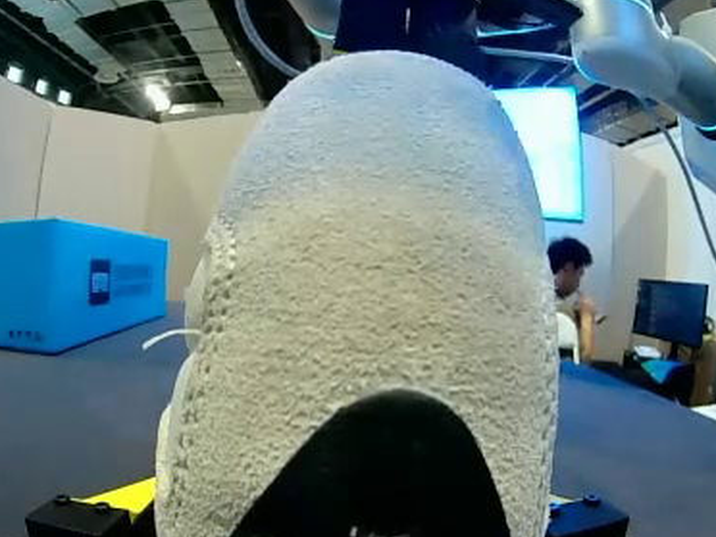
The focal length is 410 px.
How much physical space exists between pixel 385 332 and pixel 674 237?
3.36 metres

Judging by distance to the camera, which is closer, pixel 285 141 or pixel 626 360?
pixel 285 141

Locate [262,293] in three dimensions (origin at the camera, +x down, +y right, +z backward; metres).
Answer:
(0.004, -0.015, -0.061)

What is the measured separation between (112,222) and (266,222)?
109.99 inches

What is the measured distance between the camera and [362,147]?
0.07 meters

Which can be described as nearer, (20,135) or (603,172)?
(20,135)

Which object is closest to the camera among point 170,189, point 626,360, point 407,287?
point 407,287

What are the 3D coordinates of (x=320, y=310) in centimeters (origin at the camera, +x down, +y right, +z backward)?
(0.6, -0.6, -6.0)

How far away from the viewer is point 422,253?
0.208 ft

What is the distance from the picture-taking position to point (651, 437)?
22.6 cm

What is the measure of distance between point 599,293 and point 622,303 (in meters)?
0.24

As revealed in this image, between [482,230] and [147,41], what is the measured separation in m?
5.57

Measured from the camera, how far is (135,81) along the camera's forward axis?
4.59 metres

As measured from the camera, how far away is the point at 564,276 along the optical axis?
177.1 cm

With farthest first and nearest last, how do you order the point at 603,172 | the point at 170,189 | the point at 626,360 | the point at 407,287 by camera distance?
the point at 170,189
the point at 603,172
the point at 626,360
the point at 407,287

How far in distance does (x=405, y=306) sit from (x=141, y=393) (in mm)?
270

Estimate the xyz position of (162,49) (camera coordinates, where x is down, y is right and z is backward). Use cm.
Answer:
(-295.1, -242.2, -429.7)

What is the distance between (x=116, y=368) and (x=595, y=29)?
63.2cm

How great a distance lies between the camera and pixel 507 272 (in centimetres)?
6.4

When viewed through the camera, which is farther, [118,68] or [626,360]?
[118,68]

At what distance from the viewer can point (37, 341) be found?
1.049ft

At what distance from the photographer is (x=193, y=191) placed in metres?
2.54

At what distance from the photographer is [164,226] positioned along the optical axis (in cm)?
252.4
